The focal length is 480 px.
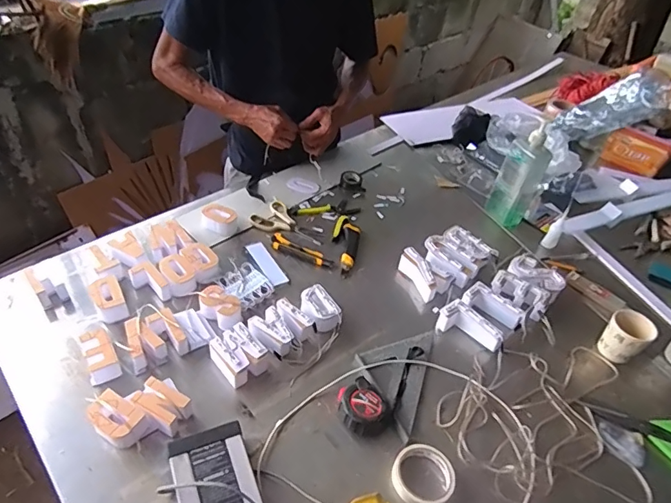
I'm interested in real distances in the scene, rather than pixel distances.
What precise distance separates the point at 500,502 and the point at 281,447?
1.107 ft

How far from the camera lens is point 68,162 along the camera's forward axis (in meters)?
1.62

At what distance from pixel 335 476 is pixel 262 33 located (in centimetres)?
103.0

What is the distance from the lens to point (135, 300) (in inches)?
38.50

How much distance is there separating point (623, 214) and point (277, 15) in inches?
40.86

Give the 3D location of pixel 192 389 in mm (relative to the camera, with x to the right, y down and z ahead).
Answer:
(-246, 237, 802)

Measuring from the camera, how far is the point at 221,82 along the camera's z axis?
4.048 ft

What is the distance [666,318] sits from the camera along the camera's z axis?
1091mm

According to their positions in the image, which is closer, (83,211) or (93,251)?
(93,251)

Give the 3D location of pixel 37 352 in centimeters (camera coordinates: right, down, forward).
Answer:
(-58.8, 19.9, 90.0)

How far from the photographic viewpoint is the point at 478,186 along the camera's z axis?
1.37 m

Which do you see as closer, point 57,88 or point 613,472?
point 613,472

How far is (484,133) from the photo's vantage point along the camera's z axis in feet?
5.16

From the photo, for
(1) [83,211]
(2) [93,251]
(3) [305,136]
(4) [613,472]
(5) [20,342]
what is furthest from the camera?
(1) [83,211]

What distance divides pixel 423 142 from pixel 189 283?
2.940 ft

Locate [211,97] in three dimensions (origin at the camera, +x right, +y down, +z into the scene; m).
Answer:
(-0.301, -0.373, 1.137)

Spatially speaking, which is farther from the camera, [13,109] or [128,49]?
[128,49]

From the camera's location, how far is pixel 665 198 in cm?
142.1

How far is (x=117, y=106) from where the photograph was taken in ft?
5.38

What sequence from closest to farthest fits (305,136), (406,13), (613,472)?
(613,472) → (305,136) → (406,13)

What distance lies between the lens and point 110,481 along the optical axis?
2.242 ft

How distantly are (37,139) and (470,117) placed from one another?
1.44 m

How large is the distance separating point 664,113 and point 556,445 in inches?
46.66
